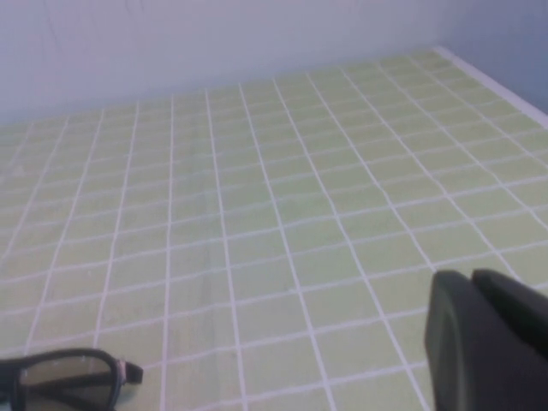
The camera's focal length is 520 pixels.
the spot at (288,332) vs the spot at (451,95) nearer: the spot at (288,332)
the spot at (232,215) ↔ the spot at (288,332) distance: 6.0 inches
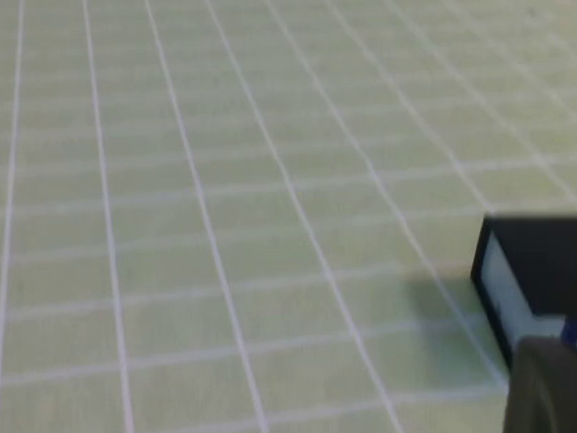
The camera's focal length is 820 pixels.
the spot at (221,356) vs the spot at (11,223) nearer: the spot at (221,356)
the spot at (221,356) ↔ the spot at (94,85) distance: 10.6 inches
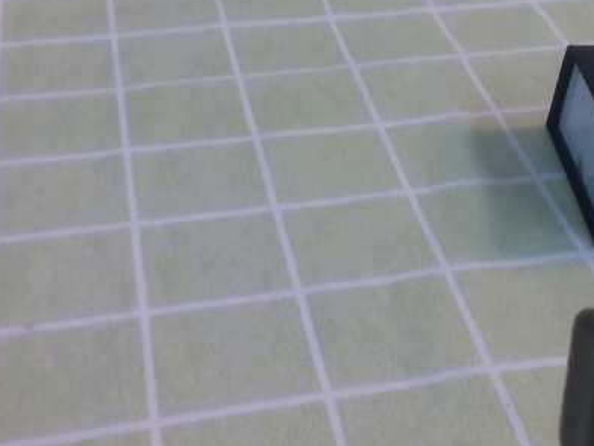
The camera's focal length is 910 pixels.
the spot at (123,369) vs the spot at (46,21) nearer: the spot at (123,369)
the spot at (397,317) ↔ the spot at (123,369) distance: 3.3 inches
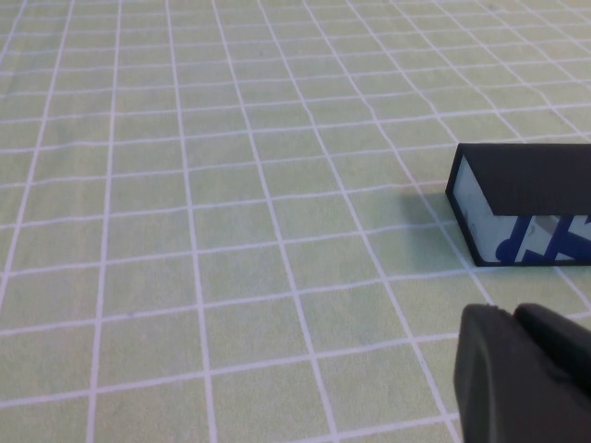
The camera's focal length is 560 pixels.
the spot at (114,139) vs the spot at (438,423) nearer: the spot at (438,423)
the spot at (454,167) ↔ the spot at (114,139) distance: 9.1 inches
